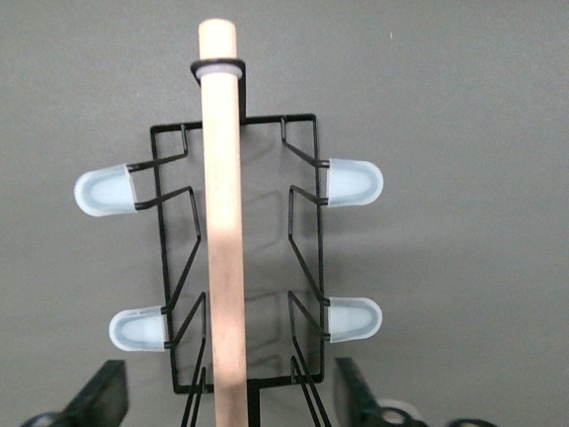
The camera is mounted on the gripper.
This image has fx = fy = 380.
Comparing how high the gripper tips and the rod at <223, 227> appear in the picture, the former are lower.
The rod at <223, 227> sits 0.071 m from the gripper's fingertips.
